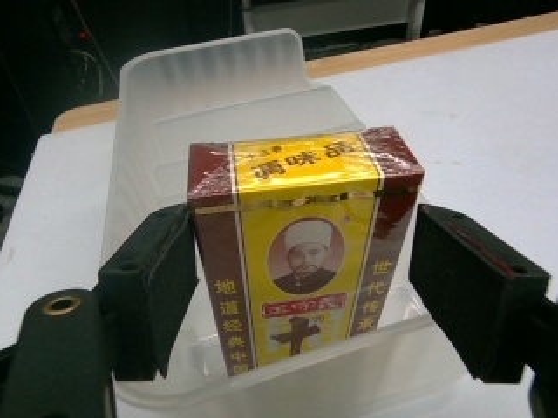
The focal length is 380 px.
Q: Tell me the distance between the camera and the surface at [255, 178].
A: 0.088 m
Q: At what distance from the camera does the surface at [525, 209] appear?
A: 0.254 m
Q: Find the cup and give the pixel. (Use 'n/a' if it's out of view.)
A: n/a
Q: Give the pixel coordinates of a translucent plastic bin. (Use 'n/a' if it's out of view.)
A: [215, 74]
